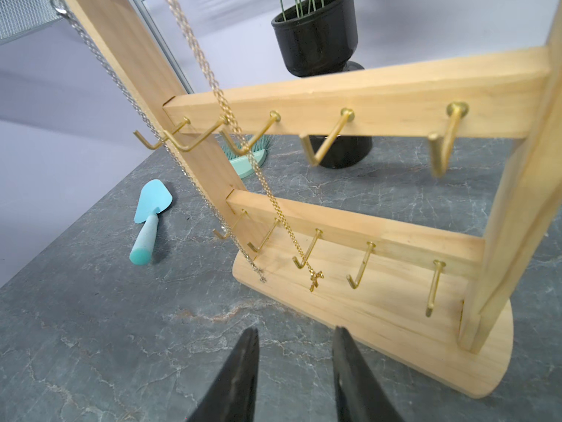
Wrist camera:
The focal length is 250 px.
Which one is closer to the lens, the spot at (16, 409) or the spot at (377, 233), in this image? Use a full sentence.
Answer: Of the spot at (377, 233) and the spot at (16, 409), the one nearer the lens is the spot at (377, 233).
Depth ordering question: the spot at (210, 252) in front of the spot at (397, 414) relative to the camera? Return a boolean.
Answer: false
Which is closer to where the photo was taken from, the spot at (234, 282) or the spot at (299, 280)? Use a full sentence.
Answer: Weighing the spot at (234, 282) against the spot at (299, 280) for camera distance, the nearer is the spot at (299, 280).
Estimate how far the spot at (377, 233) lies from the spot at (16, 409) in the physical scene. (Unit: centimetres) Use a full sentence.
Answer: In the real scene, the spot at (16, 409) and the spot at (377, 233) are separated by 41.9 cm, point to point.
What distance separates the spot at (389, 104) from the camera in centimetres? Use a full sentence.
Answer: The distance from the camera to the spot at (389, 104) comes out to 9.0 cm.
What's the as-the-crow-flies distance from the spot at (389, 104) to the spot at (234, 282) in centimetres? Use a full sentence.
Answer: The spot at (389, 104) and the spot at (234, 282) sit about 25.0 cm from each other.
